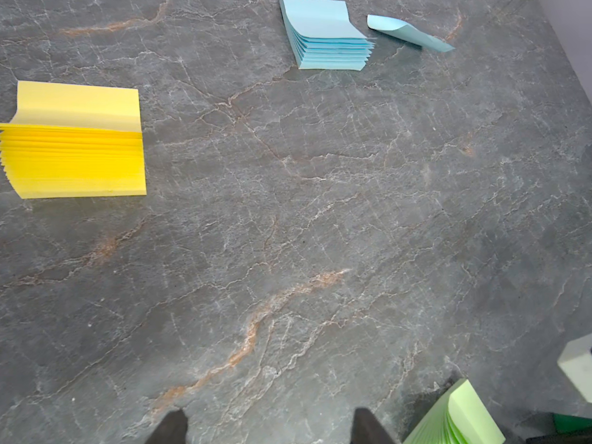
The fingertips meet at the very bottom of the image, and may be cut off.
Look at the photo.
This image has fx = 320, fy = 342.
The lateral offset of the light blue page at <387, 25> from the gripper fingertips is 0.14 m right.
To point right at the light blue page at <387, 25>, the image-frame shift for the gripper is up.
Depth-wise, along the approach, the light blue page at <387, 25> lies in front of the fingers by 0.36 m.
